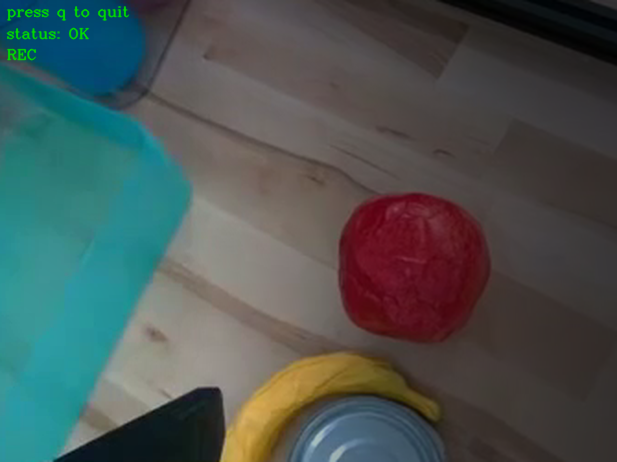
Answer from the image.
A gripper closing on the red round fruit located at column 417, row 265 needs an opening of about 7.4 centimetres.
